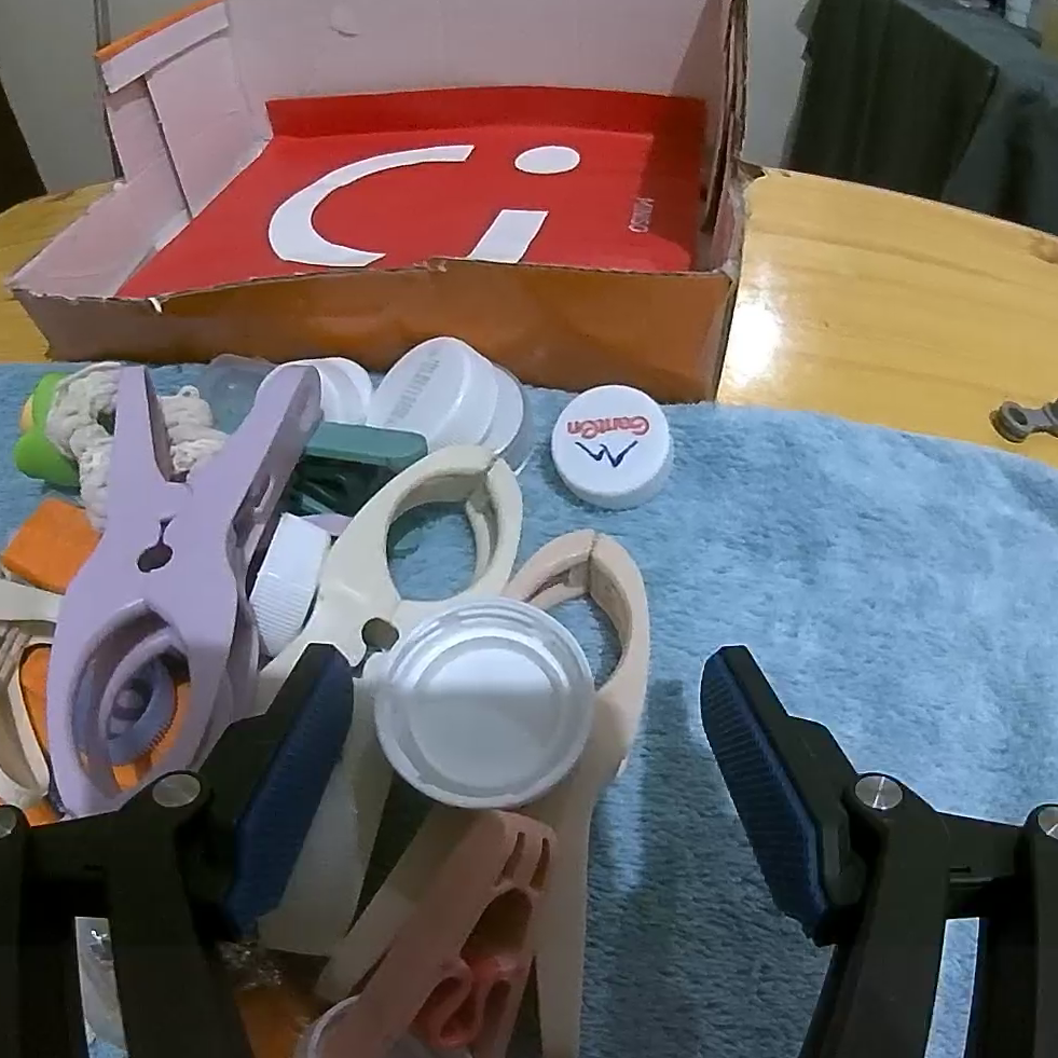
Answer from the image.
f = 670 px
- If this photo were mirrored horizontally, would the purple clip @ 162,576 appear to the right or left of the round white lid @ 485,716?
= right
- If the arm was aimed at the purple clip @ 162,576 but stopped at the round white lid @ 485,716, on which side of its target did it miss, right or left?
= right
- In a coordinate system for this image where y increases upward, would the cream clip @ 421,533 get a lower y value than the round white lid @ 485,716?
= no
